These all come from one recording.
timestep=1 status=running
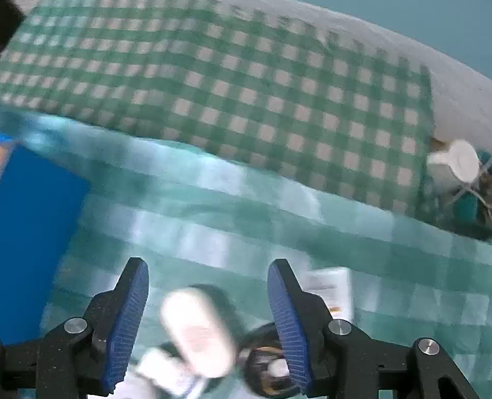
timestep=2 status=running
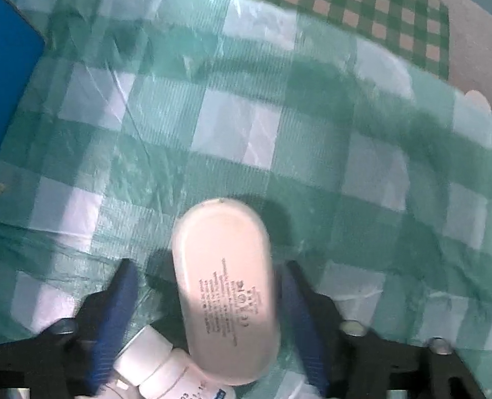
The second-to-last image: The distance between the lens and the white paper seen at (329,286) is 209 millimeters.
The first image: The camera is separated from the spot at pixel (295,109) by 629 millimeters.
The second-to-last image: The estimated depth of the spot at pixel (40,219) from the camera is 191 millimeters.
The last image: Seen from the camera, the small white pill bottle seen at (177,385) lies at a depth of 102 millimeters.
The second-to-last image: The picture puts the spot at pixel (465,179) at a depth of 715 millimeters.
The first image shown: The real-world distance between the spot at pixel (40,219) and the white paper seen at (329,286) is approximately 213 millimeters.
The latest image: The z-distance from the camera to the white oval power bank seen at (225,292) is 105 millimeters.
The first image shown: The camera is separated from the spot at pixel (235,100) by 628 millimeters.
